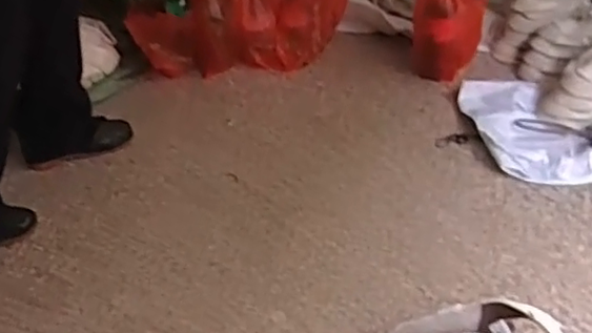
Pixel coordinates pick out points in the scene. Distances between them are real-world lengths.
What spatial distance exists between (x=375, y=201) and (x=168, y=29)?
735mm

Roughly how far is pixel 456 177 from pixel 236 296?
1.669 feet

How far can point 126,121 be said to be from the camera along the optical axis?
5.047 feet

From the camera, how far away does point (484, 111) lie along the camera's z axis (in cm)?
147.4

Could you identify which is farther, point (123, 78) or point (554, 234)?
point (123, 78)

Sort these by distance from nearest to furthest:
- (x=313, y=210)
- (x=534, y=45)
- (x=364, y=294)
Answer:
(x=364, y=294) → (x=313, y=210) → (x=534, y=45)

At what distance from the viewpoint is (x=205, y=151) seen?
1.45 m

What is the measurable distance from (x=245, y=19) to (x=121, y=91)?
356mm

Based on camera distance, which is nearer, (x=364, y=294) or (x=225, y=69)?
(x=364, y=294)

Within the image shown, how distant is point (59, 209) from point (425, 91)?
847 mm

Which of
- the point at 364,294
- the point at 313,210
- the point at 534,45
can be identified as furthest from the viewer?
the point at 534,45

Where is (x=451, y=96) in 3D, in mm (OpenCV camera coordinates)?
(348, -158, 1541)

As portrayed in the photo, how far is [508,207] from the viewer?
1.25 meters

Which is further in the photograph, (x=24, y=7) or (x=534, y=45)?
(x=534, y=45)

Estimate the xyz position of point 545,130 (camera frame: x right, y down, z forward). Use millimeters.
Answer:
(508, -72, 1410)

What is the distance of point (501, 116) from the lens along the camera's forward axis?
1463 mm

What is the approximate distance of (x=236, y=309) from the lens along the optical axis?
3.550ft

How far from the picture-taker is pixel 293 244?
1199 mm

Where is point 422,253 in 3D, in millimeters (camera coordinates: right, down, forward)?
(215, 150, 1165)

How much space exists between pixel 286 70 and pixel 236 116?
0.700 feet

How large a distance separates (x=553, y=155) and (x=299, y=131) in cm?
51.9

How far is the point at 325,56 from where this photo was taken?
5.725 ft

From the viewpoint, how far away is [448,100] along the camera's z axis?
1533 millimetres
